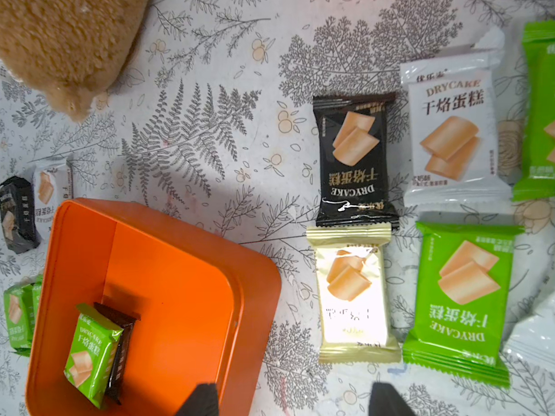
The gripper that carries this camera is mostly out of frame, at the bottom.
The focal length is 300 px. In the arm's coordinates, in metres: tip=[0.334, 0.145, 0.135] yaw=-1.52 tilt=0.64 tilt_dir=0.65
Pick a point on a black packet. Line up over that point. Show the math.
Black packet: at (356, 203)
Going straight down, the gripper lands at: (360, 322)
Error right in the image ≈ 0.000 m
Error up in the image ≈ 0.070 m
Image right, in the arm's axes = (cos(yaw), sin(yaw)) = (cos(-1.52), sin(-1.52)) = (0.051, -0.999)
Image up, in the arm's axes = (-sin(yaw), cos(yaw)) = (0.999, 0.051)
Move = error right * image right + error up * image up = 0.000 * (0.051, -0.999) + 0.070 * (0.999, 0.051) = (0.070, 0.004) m
Target = tip + move = (0.334, 0.145) + (0.070, 0.004) = (0.404, 0.149) m
Length of the move = sqrt(0.070^2 + 0.004^2) = 0.070 m
Lined up to begin with (within 0.02 m)? 0.070 >= 0.02, so no
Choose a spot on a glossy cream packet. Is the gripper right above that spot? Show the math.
Glossy cream packet: at (359, 338)
Going straight down, the gripper lands at: (360, 322)
Error right in the image ≈ -0.002 m
Error up in the image ≈ -0.010 m
Image right, in the arm's axes = (cos(yaw), sin(yaw)) = (cos(-1.52), sin(-1.52)) = (0.051, -0.999)
Image up, in the arm's axes = (-sin(yaw), cos(yaw)) = (0.999, 0.051)
Move = error right * image right + error up * image up = -0.002 * (0.051, -0.999) + (-0.010) * (0.999, 0.051) = (-0.010, 0.001) m
Target = tip + move = (0.334, 0.145) + (-0.010, 0.001) = (0.324, 0.146) m
Length of the move = sqrt((-0.010)^2 + 0.001^2) = 0.010 m
Lined up (within 0.02 m)? 0.010 < 0.02, so yes
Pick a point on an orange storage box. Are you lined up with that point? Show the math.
Orange storage box: at (130, 259)
Going straight down, the gripper lands at: (360, 322)
Error right in the image ≈ -0.220 m
Error up in the image ≈ 0.032 m
Image right, in the arm's axes = (cos(yaw), sin(yaw)) = (cos(-1.52), sin(-1.52)) = (0.051, -0.999)
Image up, in the arm's axes = (-sin(yaw), cos(yaw)) = (0.999, 0.051)
Move = error right * image right + error up * image up = -0.220 * (0.051, -0.999) + 0.032 * (0.999, 0.051) = (0.021, 0.221) m
Target = tip + move = (0.334, 0.145) + (0.021, 0.221) = (0.355, 0.366) m
Length of the move = sqrt(0.021^2 + 0.221^2) = 0.222 m
Lined up (within 0.02 m)? 0.222 >= 0.02, so no
